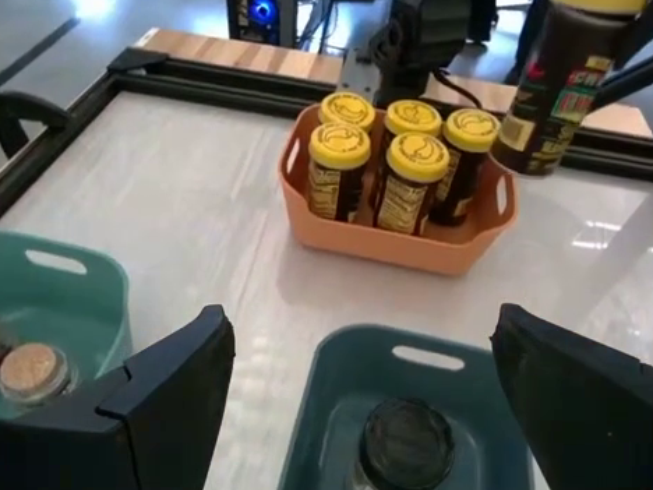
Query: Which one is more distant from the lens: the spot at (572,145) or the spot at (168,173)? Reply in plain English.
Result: the spot at (572,145)
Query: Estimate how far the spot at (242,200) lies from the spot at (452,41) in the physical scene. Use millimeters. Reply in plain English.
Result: It's about 270 millimeters.
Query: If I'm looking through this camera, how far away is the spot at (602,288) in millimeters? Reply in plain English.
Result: That's 435 millimeters.
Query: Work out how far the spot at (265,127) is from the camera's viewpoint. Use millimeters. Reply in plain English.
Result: Roughly 560 millimeters from the viewpoint.
